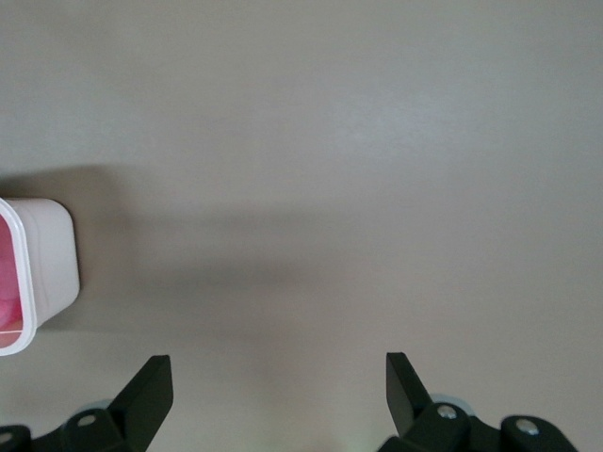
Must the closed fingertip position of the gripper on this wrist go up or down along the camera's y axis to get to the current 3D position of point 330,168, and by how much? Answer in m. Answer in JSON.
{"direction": "up", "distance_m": 0.152}

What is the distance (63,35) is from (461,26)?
606 mm

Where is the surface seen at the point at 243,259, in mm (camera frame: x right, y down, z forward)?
(-101, 53, 609)

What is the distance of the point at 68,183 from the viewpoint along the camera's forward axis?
614 millimetres

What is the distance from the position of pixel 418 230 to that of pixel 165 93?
454 millimetres

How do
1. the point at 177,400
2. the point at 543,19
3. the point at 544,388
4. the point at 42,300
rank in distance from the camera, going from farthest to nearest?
the point at 177,400
the point at 544,388
the point at 42,300
the point at 543,19

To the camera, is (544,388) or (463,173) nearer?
(463,173)

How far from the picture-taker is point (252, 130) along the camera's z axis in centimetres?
57.0

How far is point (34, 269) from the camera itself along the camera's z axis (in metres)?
0.523

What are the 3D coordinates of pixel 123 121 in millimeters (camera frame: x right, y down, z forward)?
(-291, -172, 586)

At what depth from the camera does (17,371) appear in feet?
2.272

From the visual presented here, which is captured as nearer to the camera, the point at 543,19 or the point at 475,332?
the point at 543,19

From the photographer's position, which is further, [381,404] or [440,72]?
[381,404]

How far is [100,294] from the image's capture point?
25.44 inches

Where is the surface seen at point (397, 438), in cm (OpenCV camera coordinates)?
(2.3, 5.1, 8.7)

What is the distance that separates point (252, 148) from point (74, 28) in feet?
1.103

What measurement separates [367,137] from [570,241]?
1.148ft

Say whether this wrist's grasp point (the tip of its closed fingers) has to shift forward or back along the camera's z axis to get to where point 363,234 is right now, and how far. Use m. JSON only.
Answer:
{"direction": "forward", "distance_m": 0.419}

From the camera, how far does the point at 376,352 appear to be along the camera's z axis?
0.617m

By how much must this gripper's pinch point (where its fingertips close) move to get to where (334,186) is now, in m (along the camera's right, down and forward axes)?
(0.058, -0.124, 0.410)

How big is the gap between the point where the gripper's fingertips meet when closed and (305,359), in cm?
49.8

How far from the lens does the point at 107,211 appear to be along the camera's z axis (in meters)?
0.617

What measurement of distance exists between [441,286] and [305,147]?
311 mm

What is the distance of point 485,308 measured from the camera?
0.586 metres

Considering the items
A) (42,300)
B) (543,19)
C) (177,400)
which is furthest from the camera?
(177,400)

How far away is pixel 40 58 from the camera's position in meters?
0.580

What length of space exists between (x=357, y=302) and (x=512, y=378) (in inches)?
11.35
